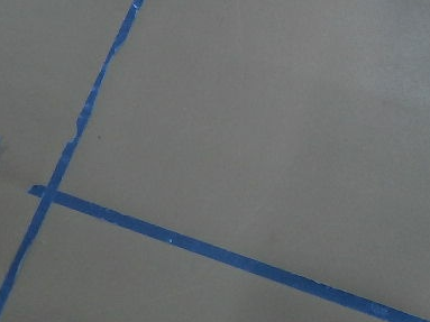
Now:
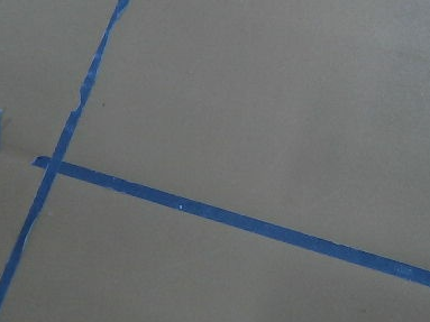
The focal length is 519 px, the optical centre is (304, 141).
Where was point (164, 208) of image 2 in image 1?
[154, 241]
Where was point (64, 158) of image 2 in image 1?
[59, 188]
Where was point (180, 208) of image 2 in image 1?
[170, 241]
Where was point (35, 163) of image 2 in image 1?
[31, 191]
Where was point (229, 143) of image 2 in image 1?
[219, 180]
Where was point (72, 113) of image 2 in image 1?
[68, 144]
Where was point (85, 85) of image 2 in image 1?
[82, 117]
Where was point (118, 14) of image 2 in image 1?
[116, 48]
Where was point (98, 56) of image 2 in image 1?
[95, 89]
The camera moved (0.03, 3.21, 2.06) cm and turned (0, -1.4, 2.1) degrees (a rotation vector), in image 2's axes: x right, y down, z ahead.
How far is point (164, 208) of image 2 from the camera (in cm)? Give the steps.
Same point in image 1: (154, 241)
Lens distortion: small
Corrected for the turn = (154, 241) rotated by (0, 1.4, -2.1) degrees = (171, 245)
Disparity in y = 245 − 208 = 37 px
Pixels from centre = 245 − 141 = 104 px
Depth = (focal length × move down − pixels from centre × move ahead) / disparity = (519 × 3.21 − 104 × 2.06) / 37 = (1665.99 − 214.24) / 37 = 1451.75 / 37 = 39.2 cm
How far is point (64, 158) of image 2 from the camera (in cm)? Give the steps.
Same point in image 1: (59, 188)
Lens distortion: small
Corrected for the turn = (59, 188) rotated by (0, 1.4, -2.1) degrees = (76, 196)
Disparity in y = 196 − 158 = 38 px
Pixels from centre = 196 − 141 = 55 px
Depth = (focal length × move down − pixels from centre × move ahead) / disparity = (519 × 3.21 − 55 × 2.06) / 38 = (1665.99 − 113.3) / 38 = 1552.69 / 38 = 40.9 cm
